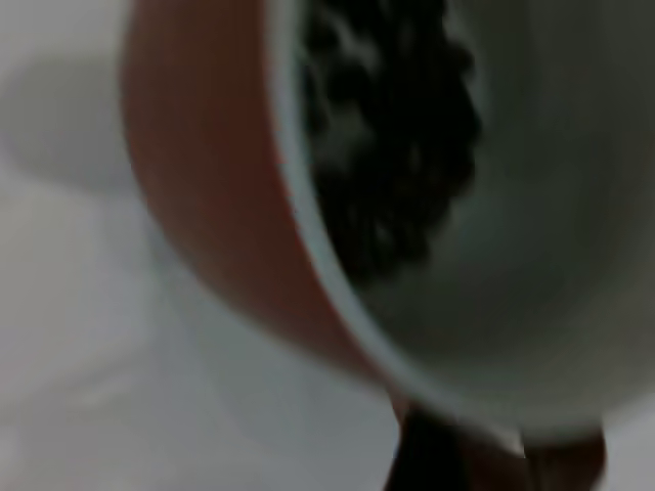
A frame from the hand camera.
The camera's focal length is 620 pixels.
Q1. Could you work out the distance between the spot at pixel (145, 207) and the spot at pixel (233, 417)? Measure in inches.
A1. 2.5 in.

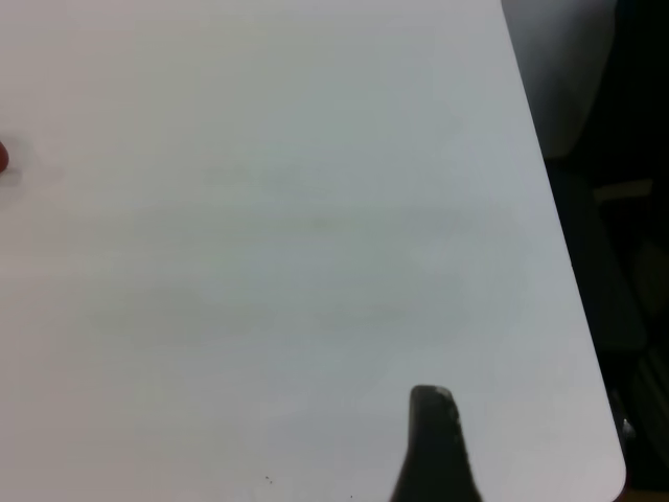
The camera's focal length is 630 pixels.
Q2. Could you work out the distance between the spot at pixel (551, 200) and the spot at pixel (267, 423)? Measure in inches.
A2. 12.4 in.

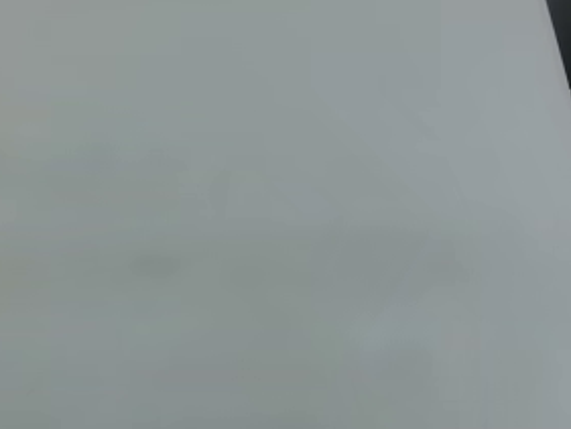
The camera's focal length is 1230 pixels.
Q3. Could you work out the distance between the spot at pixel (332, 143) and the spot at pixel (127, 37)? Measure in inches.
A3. 4.6 in.

